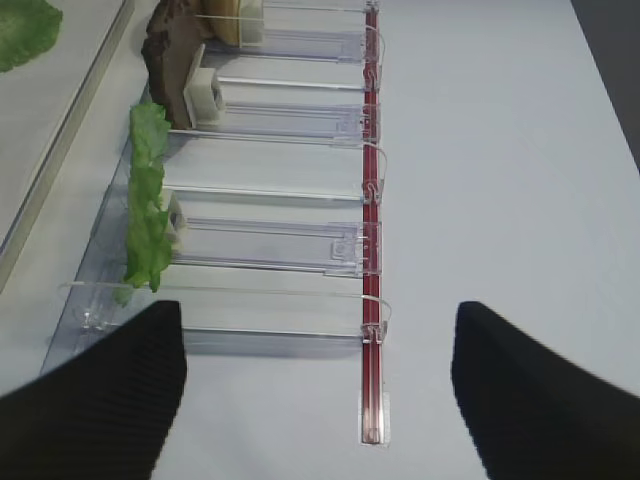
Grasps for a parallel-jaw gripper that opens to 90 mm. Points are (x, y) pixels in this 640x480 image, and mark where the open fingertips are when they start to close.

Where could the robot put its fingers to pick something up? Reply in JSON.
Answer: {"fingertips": [[108, 192], [192, 179]]}

